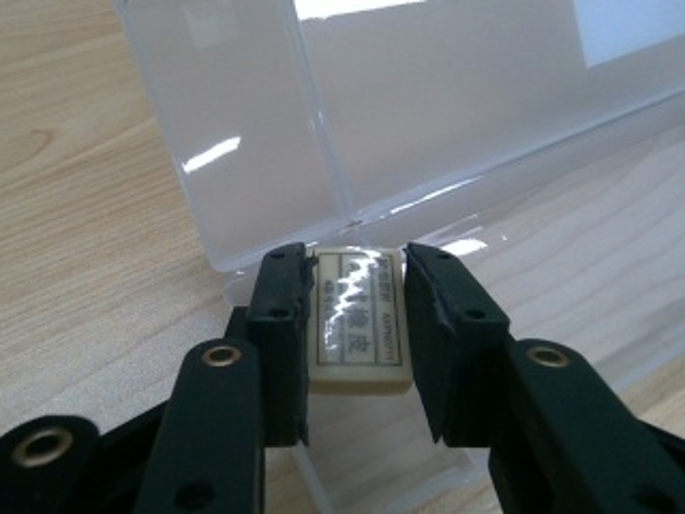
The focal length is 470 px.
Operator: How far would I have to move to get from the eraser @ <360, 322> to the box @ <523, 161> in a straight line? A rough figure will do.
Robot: approx. 99 millimetres
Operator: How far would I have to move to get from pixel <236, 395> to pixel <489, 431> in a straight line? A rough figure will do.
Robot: approx. 44 millimetres
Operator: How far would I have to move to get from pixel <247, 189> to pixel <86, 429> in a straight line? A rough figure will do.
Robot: approx. 77 millimetres
